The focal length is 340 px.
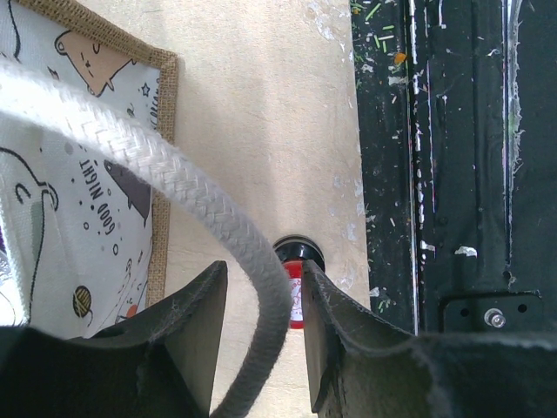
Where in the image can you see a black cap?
(301, 248)

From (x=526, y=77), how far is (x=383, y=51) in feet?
0.314

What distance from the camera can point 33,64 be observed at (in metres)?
0.112

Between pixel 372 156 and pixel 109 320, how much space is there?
0.201m

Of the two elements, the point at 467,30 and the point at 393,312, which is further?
the point at 393,312

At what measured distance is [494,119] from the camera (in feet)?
0.749

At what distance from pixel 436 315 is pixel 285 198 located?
0.467ft

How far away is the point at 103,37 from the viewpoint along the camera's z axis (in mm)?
154

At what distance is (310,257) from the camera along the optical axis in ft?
0.767

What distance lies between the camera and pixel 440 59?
0.226m

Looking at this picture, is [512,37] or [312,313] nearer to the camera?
[312,313]

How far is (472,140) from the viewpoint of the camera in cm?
23.2

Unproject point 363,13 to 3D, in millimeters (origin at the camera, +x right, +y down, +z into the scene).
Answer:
(58, -143, 243)

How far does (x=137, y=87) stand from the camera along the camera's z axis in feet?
0.659

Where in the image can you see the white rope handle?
[174,187]

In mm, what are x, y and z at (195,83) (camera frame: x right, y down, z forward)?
(-61, -89, 234)

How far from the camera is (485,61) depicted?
224 mm

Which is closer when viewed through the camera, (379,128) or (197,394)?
(197,394)

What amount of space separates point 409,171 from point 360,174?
0.041 m
